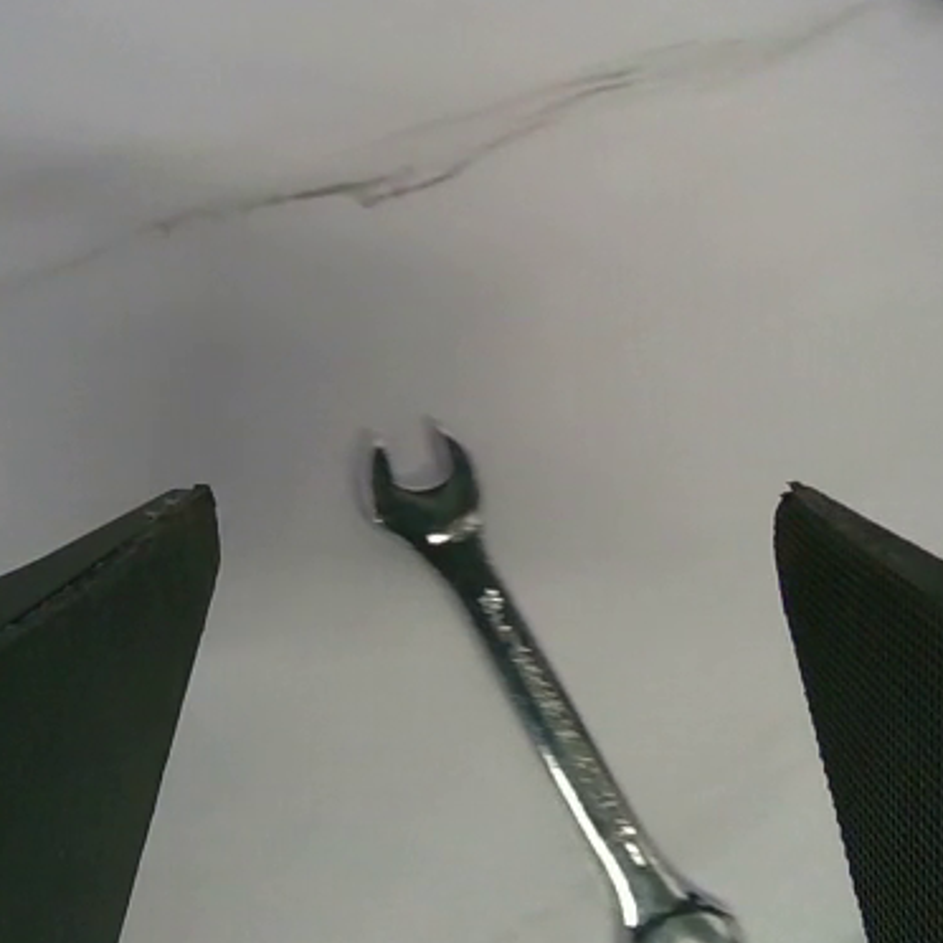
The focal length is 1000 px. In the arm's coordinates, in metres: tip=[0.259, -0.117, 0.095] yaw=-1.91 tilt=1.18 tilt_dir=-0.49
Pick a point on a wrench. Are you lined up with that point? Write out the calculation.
Wrench: at (678, 934)
Where the gripper would land if lowered straight down: (339, 557)
Error right in the picture ≈ 0.081 m
Error up in the picture ≈ -0.085 m
Picture right, in the arm's axes = (cos(yaw), sin(yaw)) = (cos(-1.91), sin(-1.91)) = (-0.333, -0.943)
Picture up, in the arm's axes = (-sin(yaw), cos(yaw)) = (0.943, -0.333)
Move = error right · picture right + error up · picture up = 0.081 · (-0.333, -0.943) + (-0.085) · (0.943, -0.333) = (-0.107, -0.048) m
Target = tip + move = (0.259, -0.117) + (-0.107, -0.048) = (0.152, -0.165) m
Length of the move = √((-0.107)² + (-0.048)²) = 0.117 m
Lined up (within 0.02 m)? 0.117 ≥ 0.02, so no
